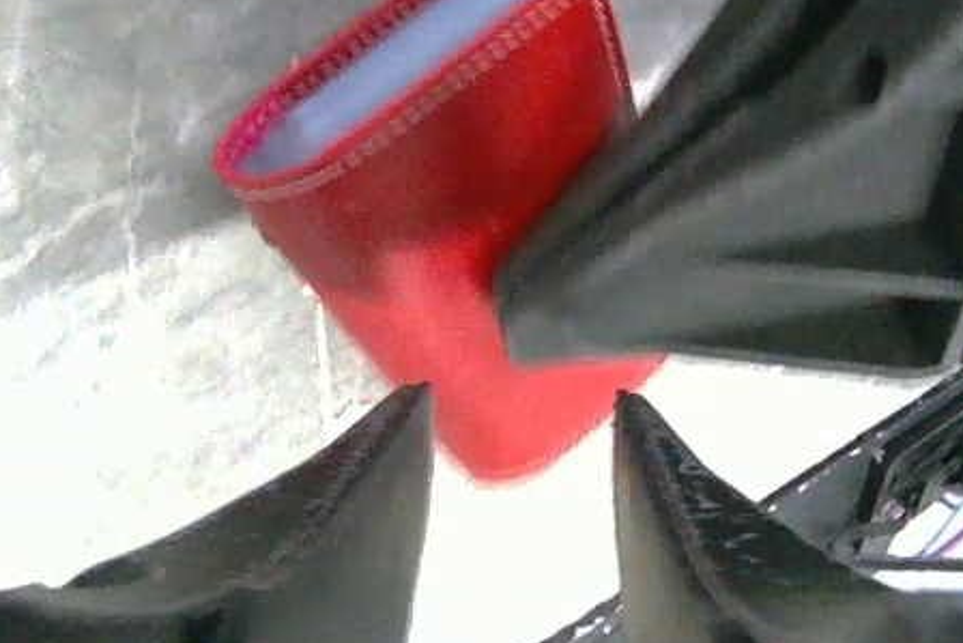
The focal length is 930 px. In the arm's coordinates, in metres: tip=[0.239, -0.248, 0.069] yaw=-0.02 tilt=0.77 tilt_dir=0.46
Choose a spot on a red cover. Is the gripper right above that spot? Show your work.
Red cover: pixel (398, 216)
Going straight down, the gripper lands at: (409, 320)
Error right in the picture ≈ -0.001 m
Error up in the picture ≈ 0.023 m
Picture right, in the arm's axes = (cos(yaw), sin(yaw)) = (cos(-0.02), sin(-0.02)) = (1.000, -0.020)
Picture up, in the arm's axes = (-sin(yaw), cos(yaw)) = (0.020, 1.000)
Move = error right × picture right + error up × picture up = -0.001 × (1.000, -0.020) + 0.023 × (0.020, 1.000) = (-0.001, 0.023) m
Goal = tip + move = (0.239, -0.248) + (-0.001, 0.023) = (0.238, -0.225) m
Distance to move = √((-0.001)² + 0.023²) = 0.023 m
Lined up (within 0.02 m)? 0.023 ≥ 0.02, so no
